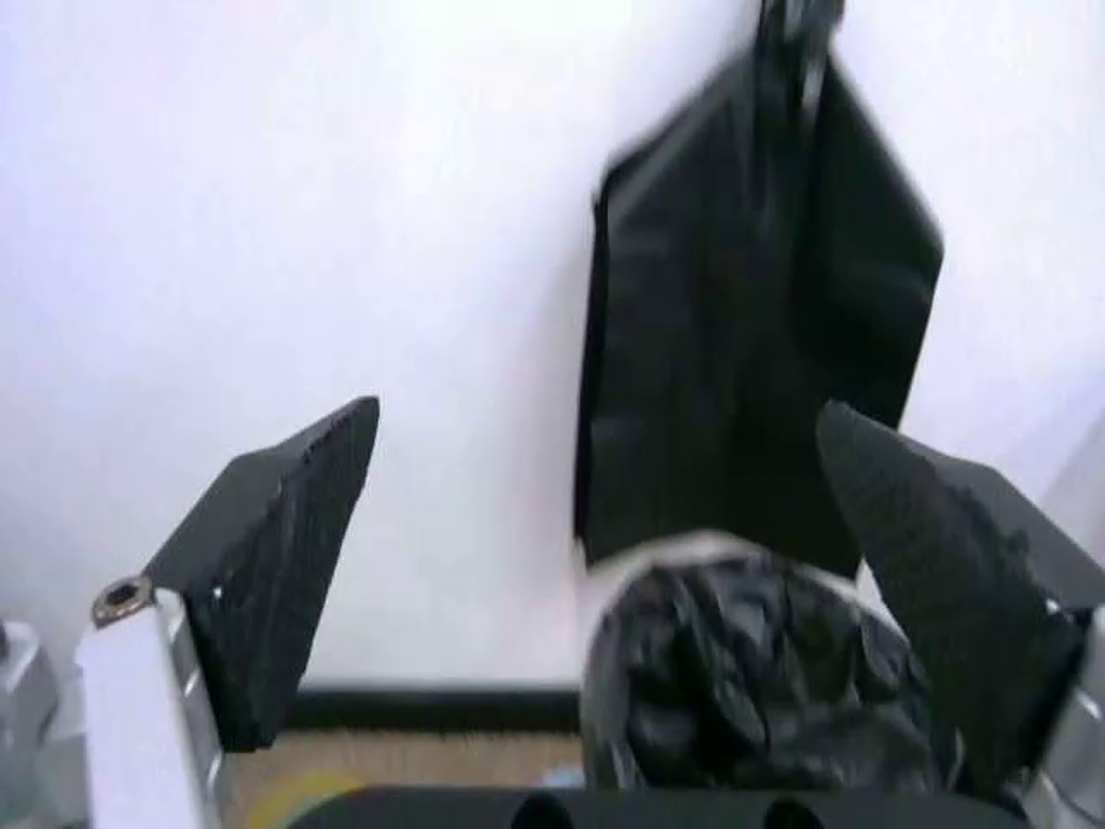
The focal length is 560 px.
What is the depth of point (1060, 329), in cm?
57.8
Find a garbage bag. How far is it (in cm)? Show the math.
Pixel: (765, 266)
Endpoints: (592, 271), (931, 299)
Size in the image = sqrt((931 - 592)**2 + (299 - 271)**2) = 340 px
True size ~ 29.1 cm
Depth = focal length * true size / size in the image = 560 * 29.1 / 340 = 47.9 cm
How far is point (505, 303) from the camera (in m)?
0.51
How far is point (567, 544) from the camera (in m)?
0.59
